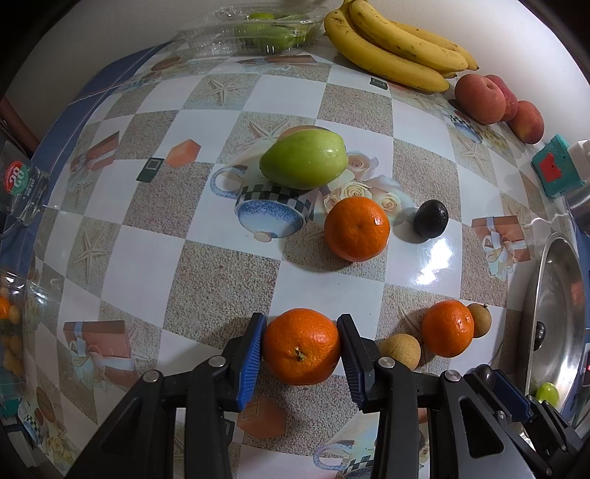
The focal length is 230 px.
The real-world width of the tangerine is close to 37 millimeters.
